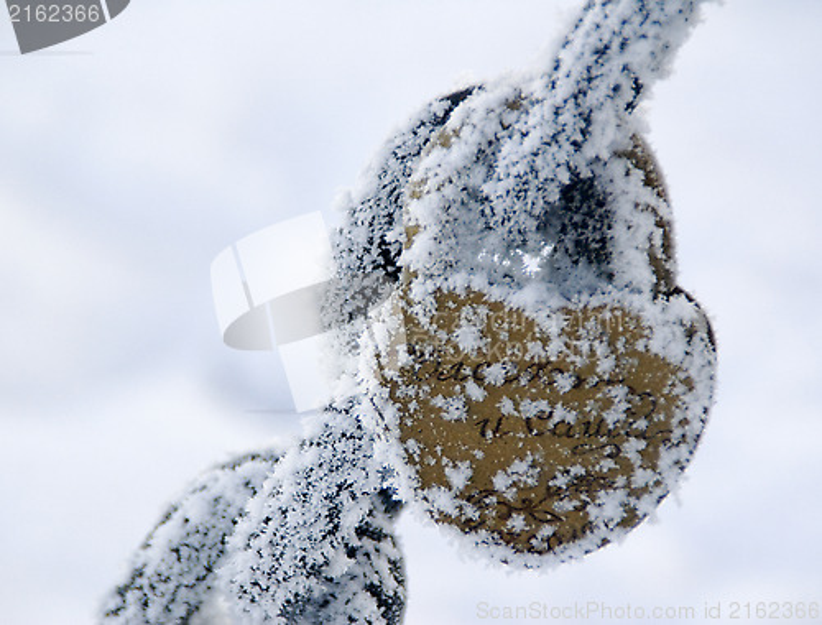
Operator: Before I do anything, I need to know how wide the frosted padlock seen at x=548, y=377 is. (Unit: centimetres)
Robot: ~6.0 centimeters
